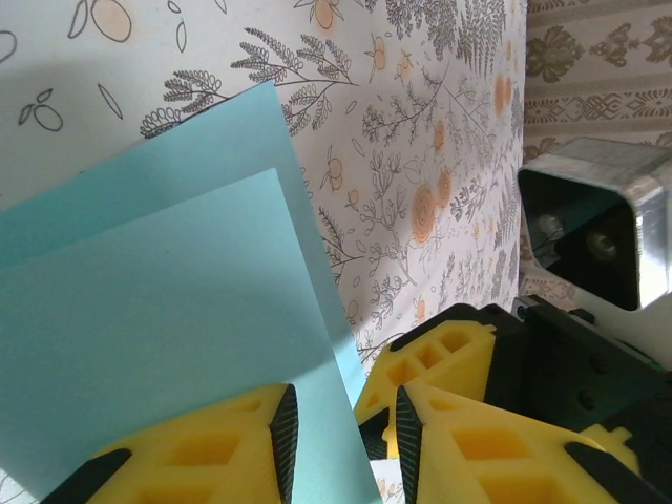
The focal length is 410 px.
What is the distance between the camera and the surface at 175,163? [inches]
4.4 in from the camera.
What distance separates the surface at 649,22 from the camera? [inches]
Its depth is about 18.7 in.
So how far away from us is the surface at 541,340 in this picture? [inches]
Approximately 5.9 in.
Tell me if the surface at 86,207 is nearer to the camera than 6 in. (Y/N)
Y.
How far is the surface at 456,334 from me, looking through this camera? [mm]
Depth: 154 mm.
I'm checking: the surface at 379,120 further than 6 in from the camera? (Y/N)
Y.
